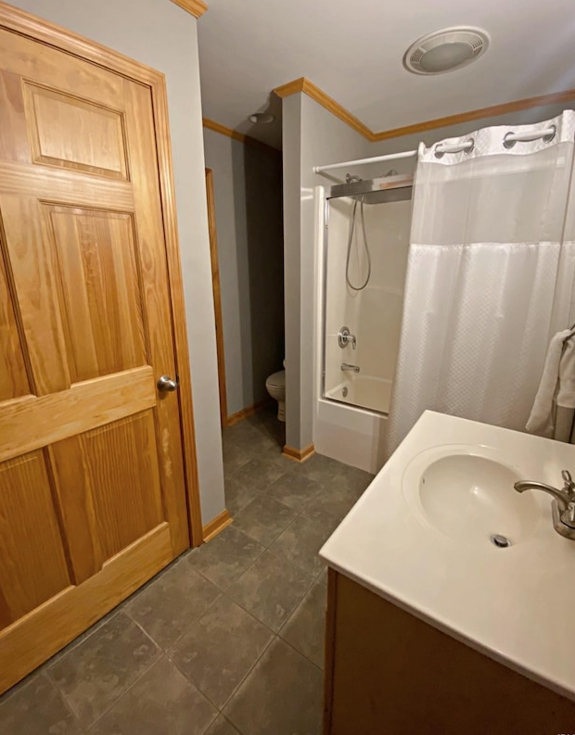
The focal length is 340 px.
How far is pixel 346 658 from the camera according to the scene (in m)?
0.75

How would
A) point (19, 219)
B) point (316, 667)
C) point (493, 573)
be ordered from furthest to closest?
point (316, 667), point (19, 219), point (493, 573)

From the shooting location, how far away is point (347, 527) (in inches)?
30.8

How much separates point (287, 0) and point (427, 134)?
1.54m

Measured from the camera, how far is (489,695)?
56 centimetres

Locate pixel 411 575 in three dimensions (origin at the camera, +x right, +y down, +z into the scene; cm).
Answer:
(25, 41, 67)

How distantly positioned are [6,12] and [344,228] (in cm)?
193

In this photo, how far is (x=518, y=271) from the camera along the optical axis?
157 centimetres

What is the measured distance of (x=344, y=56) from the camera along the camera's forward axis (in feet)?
5.43

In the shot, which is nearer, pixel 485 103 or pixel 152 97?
pixel 152 97

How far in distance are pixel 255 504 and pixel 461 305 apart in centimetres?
161

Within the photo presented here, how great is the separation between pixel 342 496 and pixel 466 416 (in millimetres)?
874

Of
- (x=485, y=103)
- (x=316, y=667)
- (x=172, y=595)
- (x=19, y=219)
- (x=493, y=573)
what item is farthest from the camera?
(x=485, y=103)

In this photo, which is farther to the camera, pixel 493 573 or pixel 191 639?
pixel 191 639

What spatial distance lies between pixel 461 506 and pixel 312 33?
2030 millimetres

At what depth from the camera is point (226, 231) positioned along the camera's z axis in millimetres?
2753

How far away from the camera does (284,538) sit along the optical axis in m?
1.78

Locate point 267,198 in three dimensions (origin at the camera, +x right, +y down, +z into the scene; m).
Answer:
(-0.18, -1.53, 3.05)

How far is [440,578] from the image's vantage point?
2.16 feet

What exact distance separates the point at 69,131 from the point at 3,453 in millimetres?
1018

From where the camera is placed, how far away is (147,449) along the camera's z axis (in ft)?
4.68

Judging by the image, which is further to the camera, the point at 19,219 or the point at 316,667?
the point at 316,667

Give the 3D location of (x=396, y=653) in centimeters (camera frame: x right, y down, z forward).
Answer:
(22, 57, 66)
